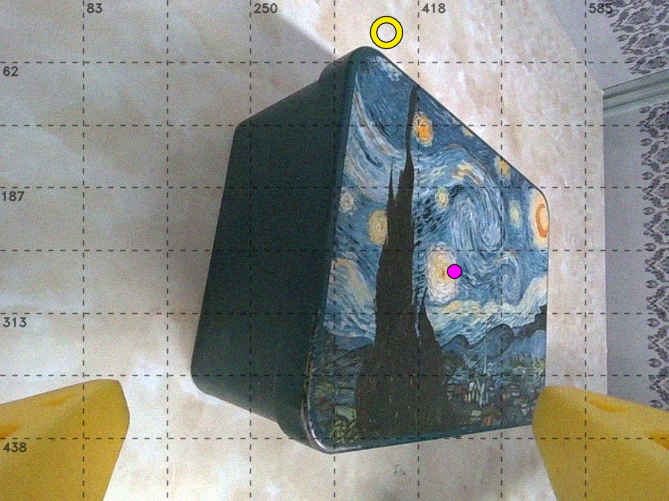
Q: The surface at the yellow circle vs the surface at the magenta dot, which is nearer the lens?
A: The surface at the magenta dot is closer to the camera.
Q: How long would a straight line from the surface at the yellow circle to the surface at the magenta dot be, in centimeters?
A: Estimated: 18.5 cm.
